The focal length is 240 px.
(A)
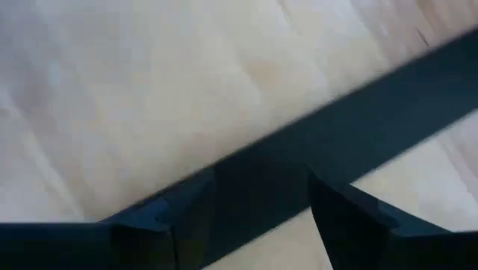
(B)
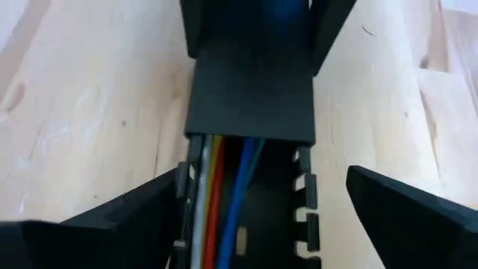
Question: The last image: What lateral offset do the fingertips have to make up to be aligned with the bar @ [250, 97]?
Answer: For the bar @ [250, 97]: 0.6 cm left.

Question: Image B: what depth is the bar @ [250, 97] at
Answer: The bar @ [250, 97] sits about 10.0 cm away.

